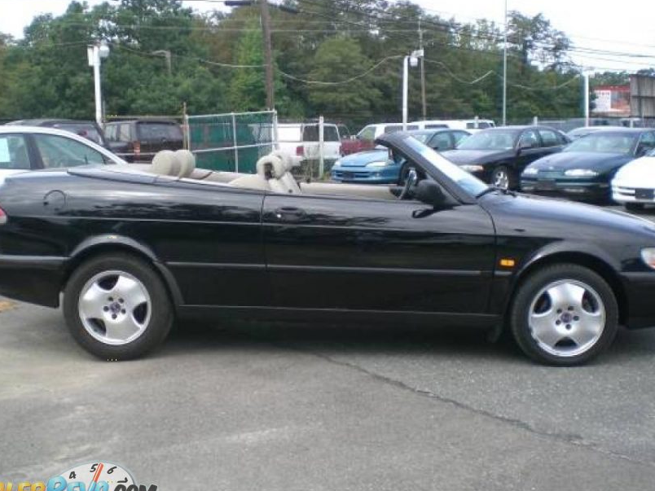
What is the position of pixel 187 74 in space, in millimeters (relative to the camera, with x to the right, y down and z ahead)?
(-8914, -10918, 53896)

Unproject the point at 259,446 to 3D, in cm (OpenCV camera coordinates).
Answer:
(-34, 100, 418)

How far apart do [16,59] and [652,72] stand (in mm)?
52067

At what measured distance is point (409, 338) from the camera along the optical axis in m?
6.14

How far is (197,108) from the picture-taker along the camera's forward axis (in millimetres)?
50480

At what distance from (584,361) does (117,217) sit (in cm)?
318

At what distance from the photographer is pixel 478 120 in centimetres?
3538

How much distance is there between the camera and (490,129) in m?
18.9

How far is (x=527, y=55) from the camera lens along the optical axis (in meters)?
71.8

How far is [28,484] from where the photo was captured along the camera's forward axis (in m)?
3.79

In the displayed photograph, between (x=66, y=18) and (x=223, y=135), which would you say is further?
(x=66, y=18)

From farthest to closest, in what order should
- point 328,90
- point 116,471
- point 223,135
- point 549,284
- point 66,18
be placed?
point 328,90, point 66,18, point 223,135, point 549,284, point 116,471

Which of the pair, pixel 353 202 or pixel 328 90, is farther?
pixel 328 90

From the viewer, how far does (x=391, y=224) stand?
5438 millimetres

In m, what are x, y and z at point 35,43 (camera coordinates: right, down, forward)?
(-18.03, -12.47, 52.23)

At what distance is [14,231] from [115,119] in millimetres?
23392

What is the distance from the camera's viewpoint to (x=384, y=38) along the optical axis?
65.5 m

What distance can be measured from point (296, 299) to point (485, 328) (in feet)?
4.16

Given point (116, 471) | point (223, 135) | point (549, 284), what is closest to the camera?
point (116, 471)

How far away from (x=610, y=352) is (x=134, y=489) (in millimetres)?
3503

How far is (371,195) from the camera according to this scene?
6.19 meters

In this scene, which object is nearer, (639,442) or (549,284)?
(639,442)

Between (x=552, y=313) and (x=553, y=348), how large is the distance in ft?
0.76
